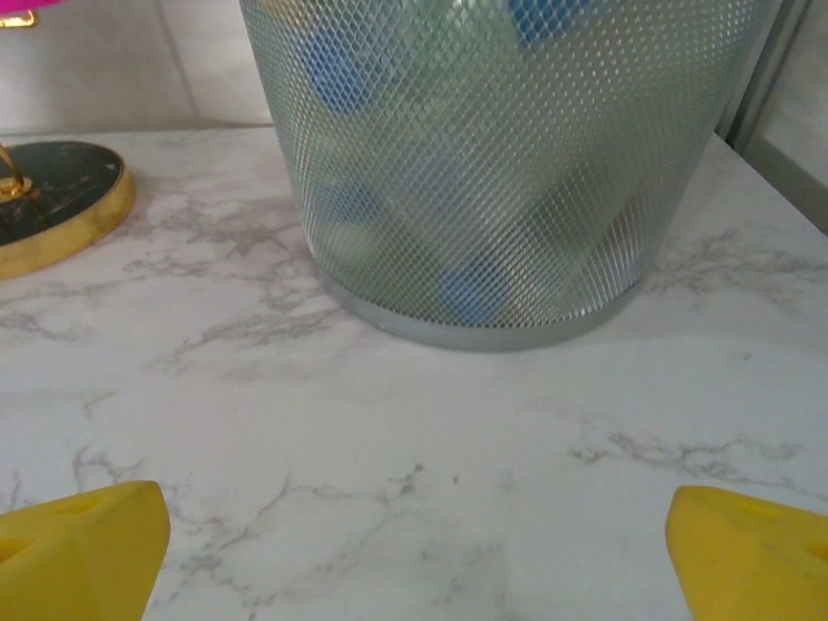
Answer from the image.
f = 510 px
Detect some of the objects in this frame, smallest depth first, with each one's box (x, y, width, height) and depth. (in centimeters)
1. silver mesh trash can: [242, 0, 530, 349], 18.4 cm
2. black and gold stand: [0, 12, 135, 267], 32.9 cm

